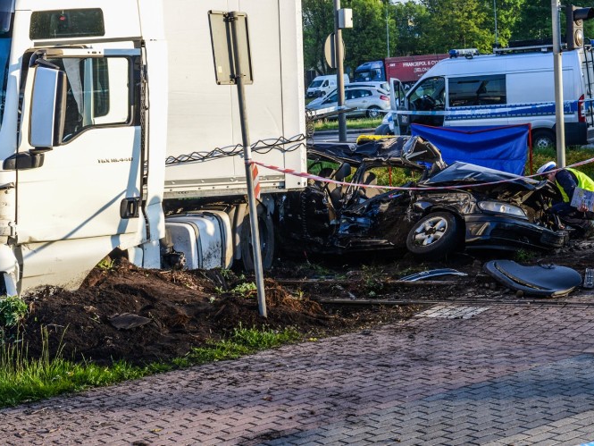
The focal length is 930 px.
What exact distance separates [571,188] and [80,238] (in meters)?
7.29

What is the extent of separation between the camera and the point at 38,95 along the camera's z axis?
7336 millimetres

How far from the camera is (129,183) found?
8.51 meters

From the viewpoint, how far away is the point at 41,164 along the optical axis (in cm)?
763

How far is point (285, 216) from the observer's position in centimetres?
1251

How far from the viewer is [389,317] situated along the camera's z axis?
886 centimetres

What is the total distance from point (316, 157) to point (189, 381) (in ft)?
23.5

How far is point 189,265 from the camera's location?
32.5 feet

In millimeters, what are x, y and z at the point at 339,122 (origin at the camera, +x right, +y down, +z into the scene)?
(830, -1937, 18049)

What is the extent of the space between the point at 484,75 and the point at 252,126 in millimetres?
16568

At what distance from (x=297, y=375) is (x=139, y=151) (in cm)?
287

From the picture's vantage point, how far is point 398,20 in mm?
70147

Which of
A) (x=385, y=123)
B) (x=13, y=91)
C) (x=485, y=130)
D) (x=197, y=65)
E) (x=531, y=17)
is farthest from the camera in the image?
(x=531, y=17)

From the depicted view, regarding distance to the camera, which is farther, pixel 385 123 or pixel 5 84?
pixel 385 123

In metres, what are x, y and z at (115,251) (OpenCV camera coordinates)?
(-1.70, 0.27, 8.68)

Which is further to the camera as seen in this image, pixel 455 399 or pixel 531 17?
pixel 531 17

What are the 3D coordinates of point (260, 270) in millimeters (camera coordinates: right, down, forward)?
(-326, 421, 8269)

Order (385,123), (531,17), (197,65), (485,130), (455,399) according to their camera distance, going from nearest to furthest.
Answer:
(455,399), (197,65), (485,130), (385,123), (531,17)

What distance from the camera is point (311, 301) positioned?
29.5ft

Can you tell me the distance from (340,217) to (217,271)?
3216mm

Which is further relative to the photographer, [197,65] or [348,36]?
[348,36]

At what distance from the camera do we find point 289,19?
432 inches

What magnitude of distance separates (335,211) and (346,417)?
7041mm
